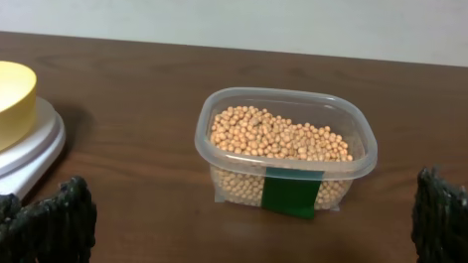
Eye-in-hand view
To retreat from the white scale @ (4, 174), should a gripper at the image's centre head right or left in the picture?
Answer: right
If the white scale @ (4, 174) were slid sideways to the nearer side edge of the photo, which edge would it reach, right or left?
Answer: left
